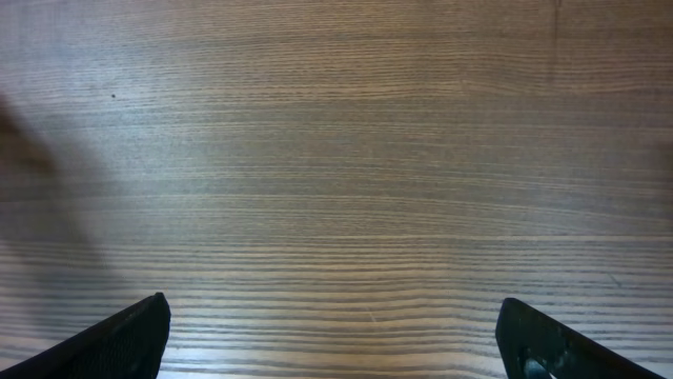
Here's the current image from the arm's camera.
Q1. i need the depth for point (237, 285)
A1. 0.309 meters

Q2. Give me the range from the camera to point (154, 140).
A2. 0.313 meters

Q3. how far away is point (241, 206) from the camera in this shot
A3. 0.308 meters

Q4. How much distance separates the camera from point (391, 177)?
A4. 0.297 meters

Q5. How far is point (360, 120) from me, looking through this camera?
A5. 0.299 meters

